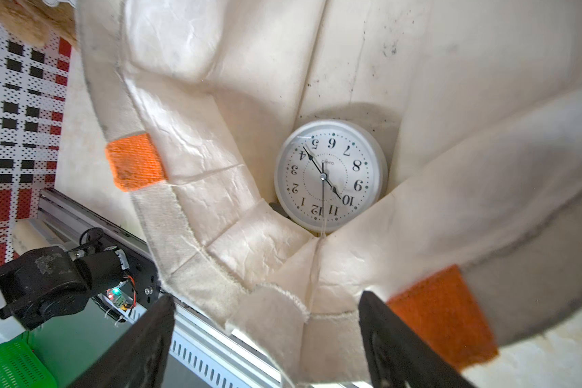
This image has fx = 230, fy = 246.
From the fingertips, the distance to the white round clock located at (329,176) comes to 6 inches.
